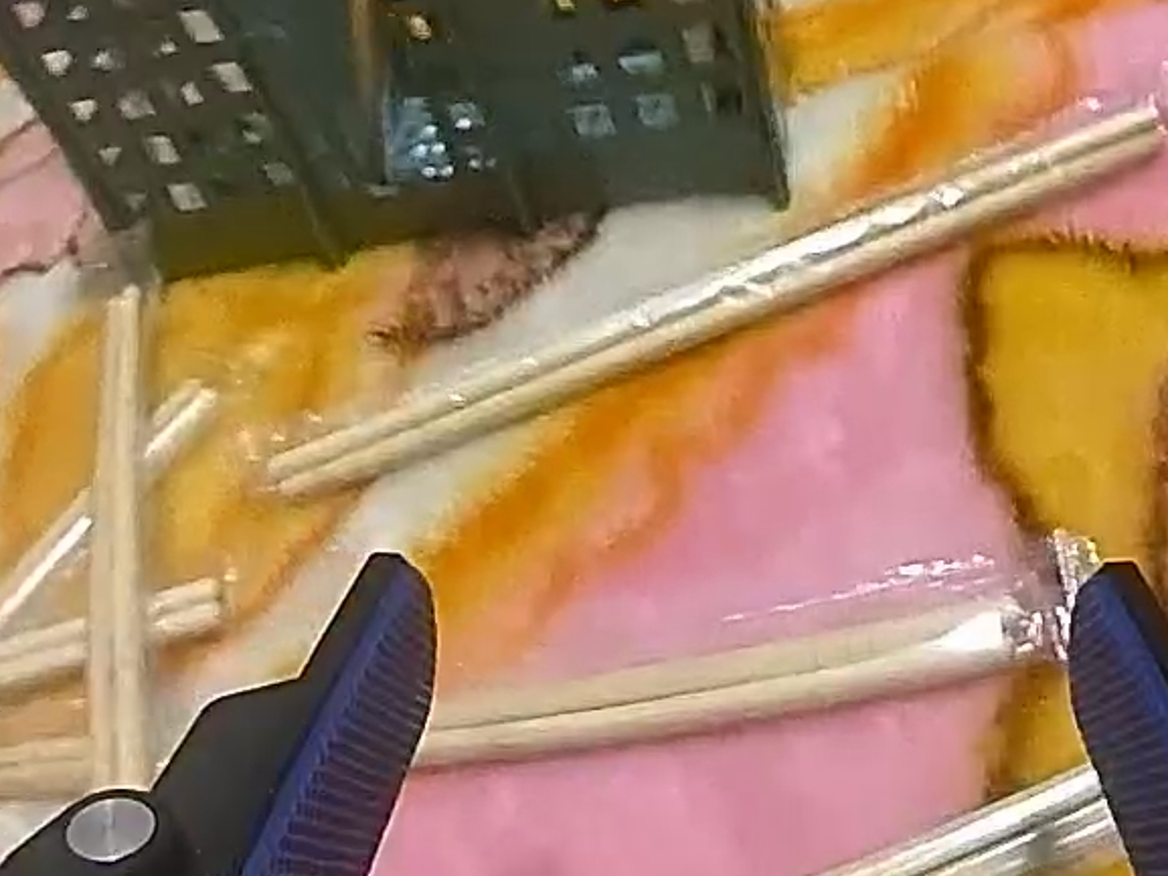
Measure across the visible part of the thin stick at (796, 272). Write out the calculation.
Physical size ~ 19.7 cm
Opposite edges: (271, 491), (1164, 119)
Size in pixels = sqrt((1164 - 271)**2 + (491 - 119)**2) = 967 px
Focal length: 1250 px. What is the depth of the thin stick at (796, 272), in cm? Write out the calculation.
Distance from the camera = focal length * physical size / size in pixels = 1250 * 19.7 / 967 = 25.5 cm
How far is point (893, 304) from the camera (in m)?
0.235
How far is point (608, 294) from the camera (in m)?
0.253
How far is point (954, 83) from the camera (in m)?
0.273
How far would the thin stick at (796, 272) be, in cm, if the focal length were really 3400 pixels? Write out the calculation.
Distance from the camera = focal length * physical size / size in pixels = 3400 * 19.7 / 967 = 69.3 cm
